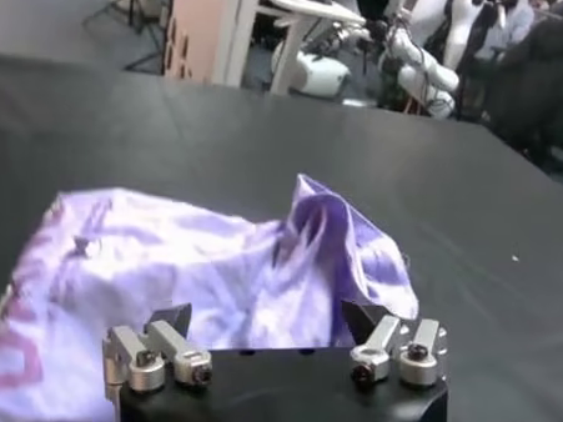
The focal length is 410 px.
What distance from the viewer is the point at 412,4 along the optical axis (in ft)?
6.311

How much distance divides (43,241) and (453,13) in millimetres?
2016

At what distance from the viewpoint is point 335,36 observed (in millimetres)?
2201

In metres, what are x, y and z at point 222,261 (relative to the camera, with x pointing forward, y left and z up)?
(0.251, 0.037, -0.031)

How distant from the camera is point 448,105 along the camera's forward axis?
7.451 ft

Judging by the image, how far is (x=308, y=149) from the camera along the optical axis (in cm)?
55.7

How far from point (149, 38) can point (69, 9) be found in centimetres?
70.8

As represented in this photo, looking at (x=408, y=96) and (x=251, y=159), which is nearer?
(x=251, y=159)

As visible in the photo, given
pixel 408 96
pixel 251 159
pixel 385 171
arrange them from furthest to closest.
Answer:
pixel 408 96 > pixel 385 171 > pixel 251 159

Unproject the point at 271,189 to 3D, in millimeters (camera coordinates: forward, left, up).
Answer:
(454, 12, 24)

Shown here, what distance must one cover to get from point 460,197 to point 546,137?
2.435 metres

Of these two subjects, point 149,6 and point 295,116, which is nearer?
point 295,116

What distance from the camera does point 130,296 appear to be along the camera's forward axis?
0.218 meters

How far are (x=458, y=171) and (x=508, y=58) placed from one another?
100.05 inches

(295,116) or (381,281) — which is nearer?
(381,281)

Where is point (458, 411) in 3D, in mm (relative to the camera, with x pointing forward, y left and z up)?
(305, -128, -146)

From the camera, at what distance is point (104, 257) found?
23.4 cm

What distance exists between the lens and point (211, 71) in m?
1.322

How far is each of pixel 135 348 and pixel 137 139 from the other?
334mm

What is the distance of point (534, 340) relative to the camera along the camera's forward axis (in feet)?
1.295

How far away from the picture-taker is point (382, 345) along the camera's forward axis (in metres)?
0.172

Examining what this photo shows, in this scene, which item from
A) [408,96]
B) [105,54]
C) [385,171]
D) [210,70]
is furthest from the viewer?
[105,54]

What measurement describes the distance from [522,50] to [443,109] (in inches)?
31.71
